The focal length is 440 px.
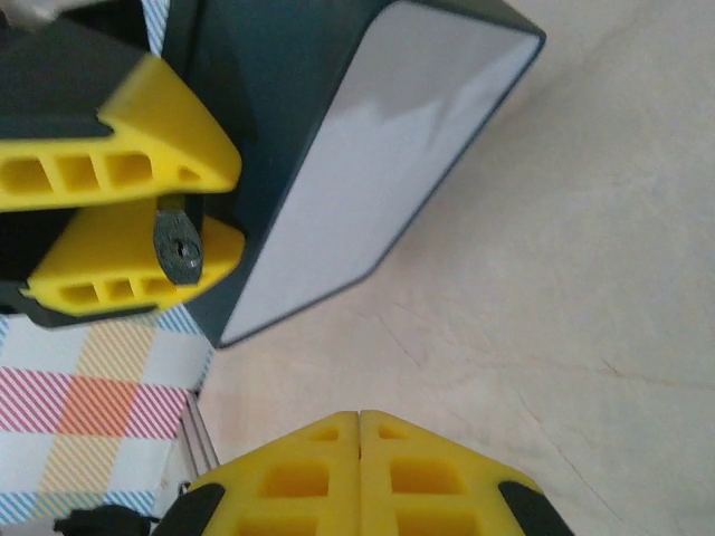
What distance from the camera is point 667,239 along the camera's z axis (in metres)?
0.166

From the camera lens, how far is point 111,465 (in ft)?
2.146

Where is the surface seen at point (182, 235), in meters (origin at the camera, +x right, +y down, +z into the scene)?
(-0.048, -0.010, 0.124)

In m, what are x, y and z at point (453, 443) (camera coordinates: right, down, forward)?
(0.017, 0.030, 0.075)

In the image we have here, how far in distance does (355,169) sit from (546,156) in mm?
123

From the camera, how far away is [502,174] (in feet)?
0.808

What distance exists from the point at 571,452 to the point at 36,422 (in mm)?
685

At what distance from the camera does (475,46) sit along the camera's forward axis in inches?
5.59

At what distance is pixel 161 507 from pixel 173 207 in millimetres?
688

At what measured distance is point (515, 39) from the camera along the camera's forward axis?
0.511 ft

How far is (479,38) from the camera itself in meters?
0.140

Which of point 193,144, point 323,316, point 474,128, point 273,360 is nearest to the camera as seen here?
point 193,144

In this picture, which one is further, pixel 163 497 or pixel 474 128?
pixel 163 497

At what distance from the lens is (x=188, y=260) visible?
0.130m

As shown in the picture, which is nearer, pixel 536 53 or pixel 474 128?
pixel 536 53

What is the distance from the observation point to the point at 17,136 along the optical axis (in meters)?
0.097

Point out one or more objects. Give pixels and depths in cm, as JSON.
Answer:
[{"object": "tilted tin", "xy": [369, 168], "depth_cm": 16.0}]

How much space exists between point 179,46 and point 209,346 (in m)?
0.609
